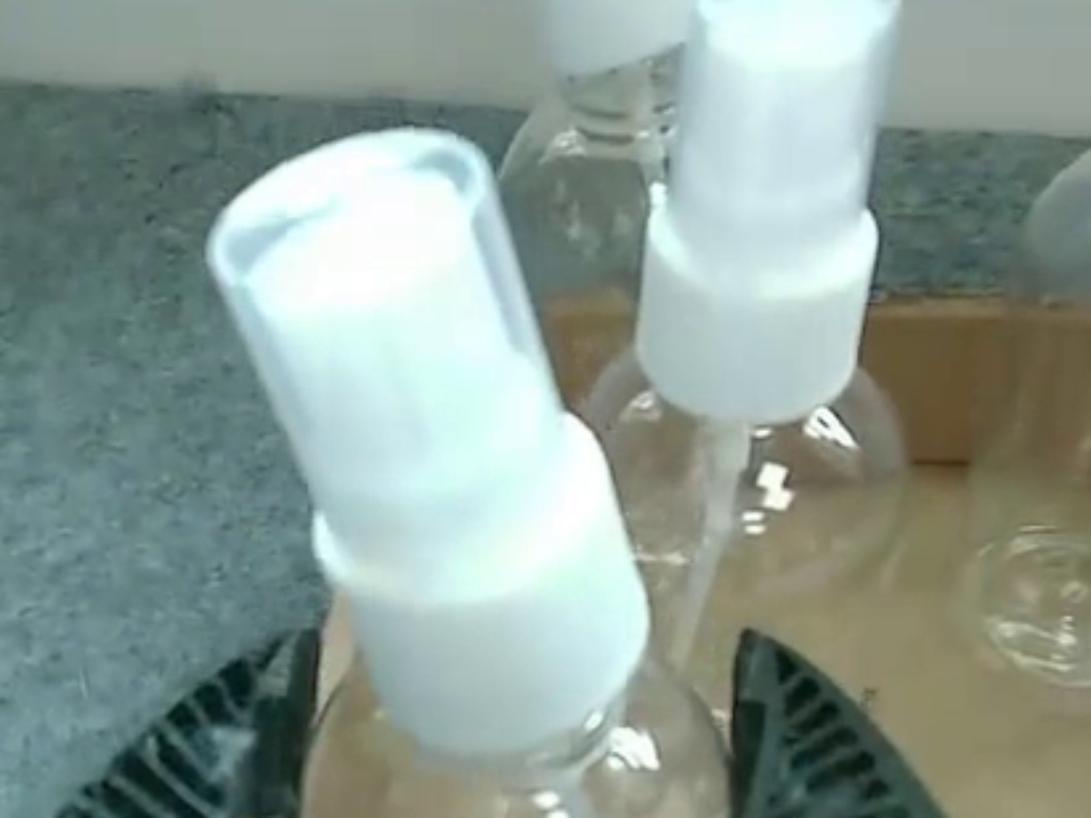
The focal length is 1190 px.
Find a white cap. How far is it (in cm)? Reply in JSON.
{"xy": [765, 237], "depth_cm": 10.9}
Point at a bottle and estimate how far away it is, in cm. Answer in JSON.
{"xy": [747, 431], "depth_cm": 12.5}
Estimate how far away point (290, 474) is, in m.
0.266
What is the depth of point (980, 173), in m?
0.309
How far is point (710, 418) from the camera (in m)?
0.125
